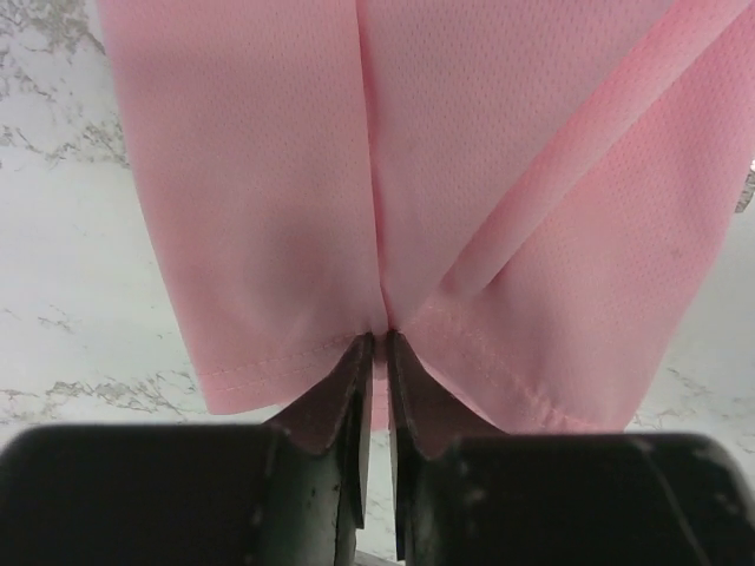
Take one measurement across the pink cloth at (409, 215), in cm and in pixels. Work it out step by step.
Actual span ~ 16.1 cm
Endpoints: (145, 215), (730, 215)
Apparent span = 730 - 145 = 585 px
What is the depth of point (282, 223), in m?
0.137
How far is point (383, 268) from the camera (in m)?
0.139
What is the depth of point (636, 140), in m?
0.105
